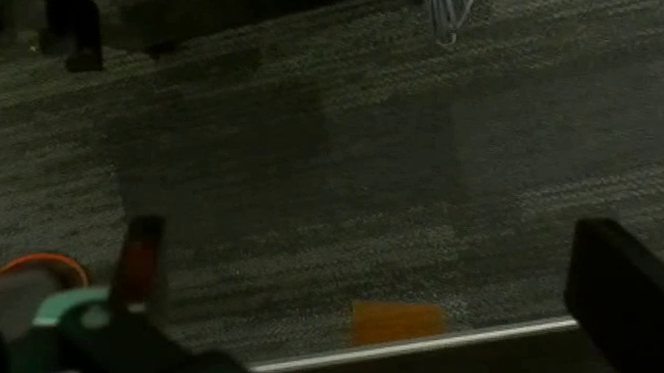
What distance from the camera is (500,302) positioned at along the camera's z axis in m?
1.170

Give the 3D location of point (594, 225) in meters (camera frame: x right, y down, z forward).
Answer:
(0.053, 0.008, 0.163)

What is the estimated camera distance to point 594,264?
0.525 feet

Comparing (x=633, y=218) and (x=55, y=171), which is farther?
(x=55, y=171)

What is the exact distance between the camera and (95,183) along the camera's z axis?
4.025 feet

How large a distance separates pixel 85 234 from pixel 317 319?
1.345ft

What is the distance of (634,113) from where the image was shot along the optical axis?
1110mm

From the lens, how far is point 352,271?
3.920ft

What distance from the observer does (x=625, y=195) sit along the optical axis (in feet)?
3.695

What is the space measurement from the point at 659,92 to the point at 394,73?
0.357 meters

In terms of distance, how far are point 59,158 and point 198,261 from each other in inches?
11.56

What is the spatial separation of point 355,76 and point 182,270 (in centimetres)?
42.3

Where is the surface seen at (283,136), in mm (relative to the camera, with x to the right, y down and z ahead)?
(-77, -79, 1179)

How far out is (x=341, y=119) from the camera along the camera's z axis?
116.4 cm

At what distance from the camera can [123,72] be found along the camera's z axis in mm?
1195

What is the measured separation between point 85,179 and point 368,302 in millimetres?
502

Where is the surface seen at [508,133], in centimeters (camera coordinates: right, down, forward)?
(25.0, -7.9, 113.4)

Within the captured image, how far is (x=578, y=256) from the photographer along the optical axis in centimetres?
16.8

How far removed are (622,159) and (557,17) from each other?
0.716 feet

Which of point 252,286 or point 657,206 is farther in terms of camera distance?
point 252,286
